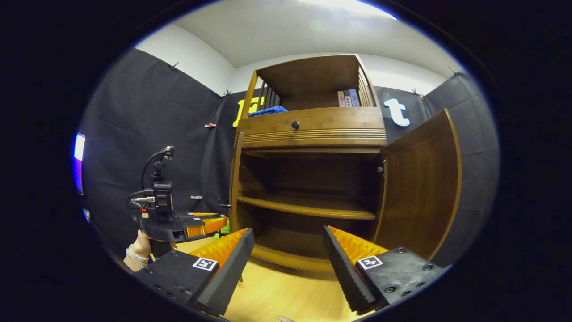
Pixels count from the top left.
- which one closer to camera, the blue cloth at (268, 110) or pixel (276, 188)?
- the blue cloth at (268, 110)
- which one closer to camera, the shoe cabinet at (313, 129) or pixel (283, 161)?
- the shoe cabinet at (313, 129)
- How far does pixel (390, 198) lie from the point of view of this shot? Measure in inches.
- 10.7 inches
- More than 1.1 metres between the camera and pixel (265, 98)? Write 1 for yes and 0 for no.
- 0
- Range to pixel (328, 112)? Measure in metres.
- 0.439 metres
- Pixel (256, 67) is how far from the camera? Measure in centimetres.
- 170.4 centimetres
